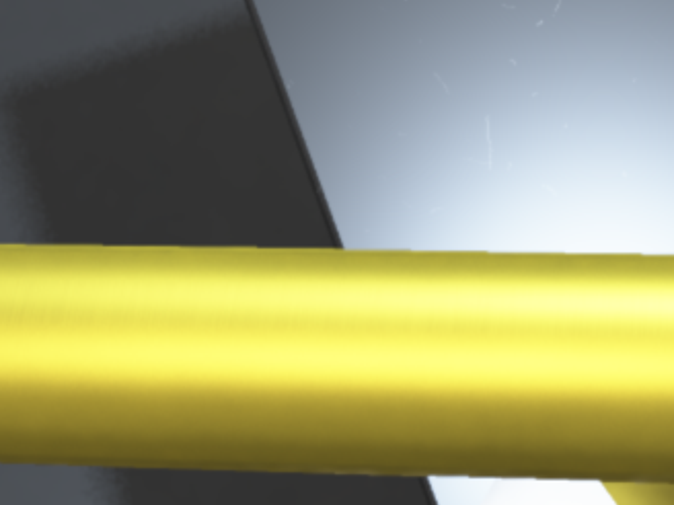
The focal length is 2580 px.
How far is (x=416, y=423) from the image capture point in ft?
2.064

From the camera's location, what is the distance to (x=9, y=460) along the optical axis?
2.212 ft

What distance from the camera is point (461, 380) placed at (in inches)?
24.52

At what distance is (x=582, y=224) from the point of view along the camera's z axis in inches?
38.39

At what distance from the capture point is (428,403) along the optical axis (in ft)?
2.055
